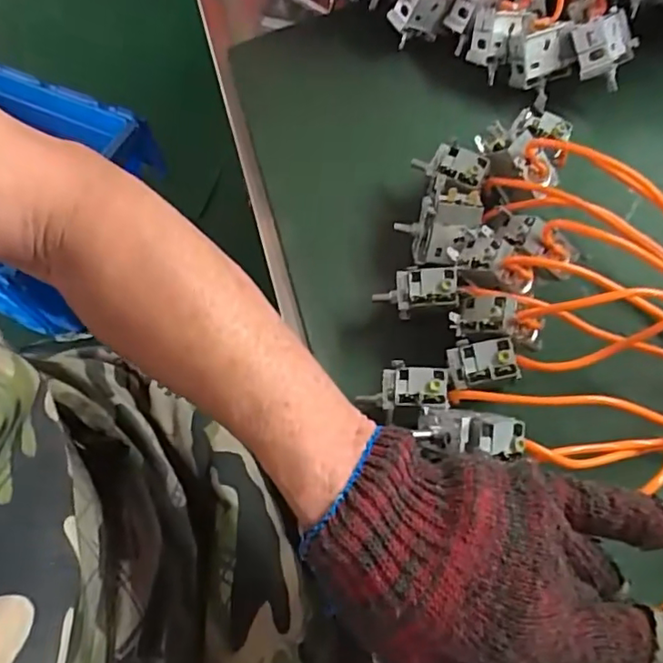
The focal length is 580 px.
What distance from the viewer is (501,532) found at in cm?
24.5

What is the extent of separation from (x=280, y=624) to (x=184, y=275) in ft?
0.717

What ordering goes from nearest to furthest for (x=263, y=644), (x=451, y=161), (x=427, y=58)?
(x=263, y=644) < (x=451, y=161) < (x=427, y=58)

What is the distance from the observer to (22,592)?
8.40 inches

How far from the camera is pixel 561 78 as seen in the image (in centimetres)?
46.2

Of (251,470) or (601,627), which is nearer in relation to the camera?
(601,627)

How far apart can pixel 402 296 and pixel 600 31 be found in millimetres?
264

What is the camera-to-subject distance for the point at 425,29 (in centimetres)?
49.2

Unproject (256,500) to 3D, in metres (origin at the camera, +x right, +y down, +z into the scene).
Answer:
(-0.049, 0.112, 0.386)

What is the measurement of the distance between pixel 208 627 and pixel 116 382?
195 mm

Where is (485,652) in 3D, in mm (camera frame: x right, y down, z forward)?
(61, 127, 231)

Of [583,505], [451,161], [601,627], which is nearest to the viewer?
[601,627]

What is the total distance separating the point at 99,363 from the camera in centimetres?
46.2

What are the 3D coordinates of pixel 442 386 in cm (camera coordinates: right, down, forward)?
(6.4, 3.2, 33.7)

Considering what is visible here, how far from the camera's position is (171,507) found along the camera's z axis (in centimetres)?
39.5

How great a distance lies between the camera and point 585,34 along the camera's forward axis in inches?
17.24

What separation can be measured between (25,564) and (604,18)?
0.502m

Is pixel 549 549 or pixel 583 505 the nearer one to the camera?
pixel 549 549

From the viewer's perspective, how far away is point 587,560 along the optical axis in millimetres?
268

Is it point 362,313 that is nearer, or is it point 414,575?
point 414,575

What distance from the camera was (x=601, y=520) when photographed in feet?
0.873

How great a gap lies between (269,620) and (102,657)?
9.2 cm

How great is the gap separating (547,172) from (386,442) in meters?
0.237
